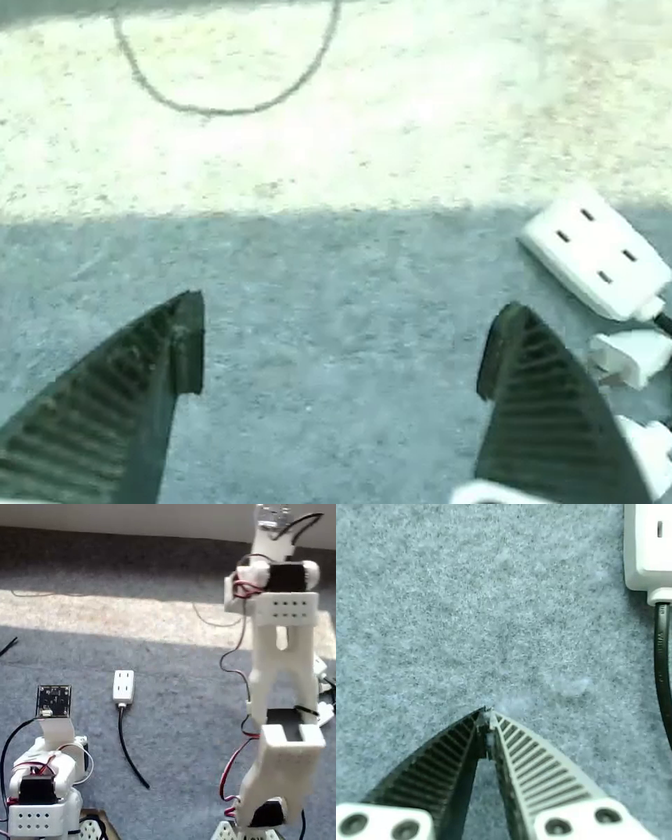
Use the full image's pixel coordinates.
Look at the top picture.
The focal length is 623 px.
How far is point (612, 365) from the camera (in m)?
0.241
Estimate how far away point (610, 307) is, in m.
0.231
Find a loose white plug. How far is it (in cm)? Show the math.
Location: (632, 353)
Edges: (633, 330), (633, 388)
Size in the image = 388 - 330 = 58 px
Actual size ≈ 2.1 cm
Distance = focal length · actual size / size in the image = 623 · 2.1 / 58 = 22.6 cm
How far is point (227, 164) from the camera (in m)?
0.256
